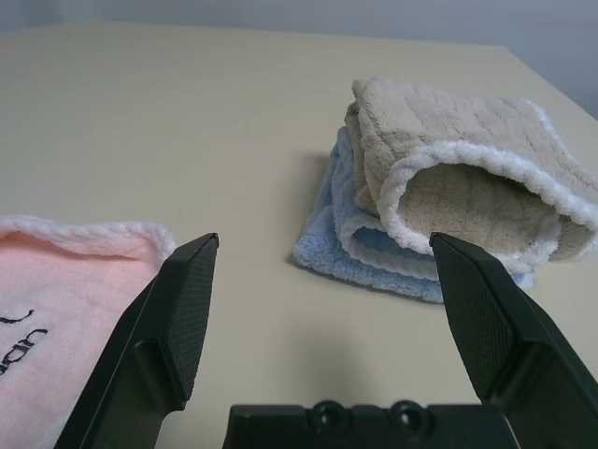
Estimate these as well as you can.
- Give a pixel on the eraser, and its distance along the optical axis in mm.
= not visible
